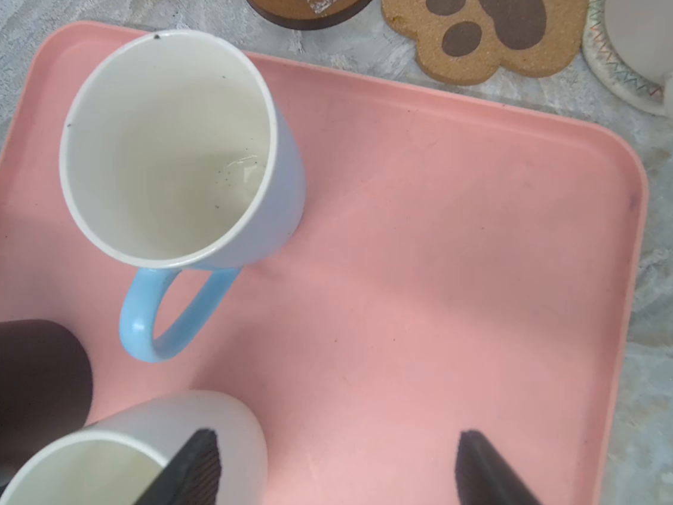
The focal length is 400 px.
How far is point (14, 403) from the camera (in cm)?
19.1
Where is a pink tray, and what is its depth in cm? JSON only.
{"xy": [436, 311], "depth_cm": 22.9}
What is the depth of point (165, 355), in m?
0.166
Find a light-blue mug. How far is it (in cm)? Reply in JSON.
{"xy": [138, 177], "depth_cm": 18.2}
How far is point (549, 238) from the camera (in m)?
0.229
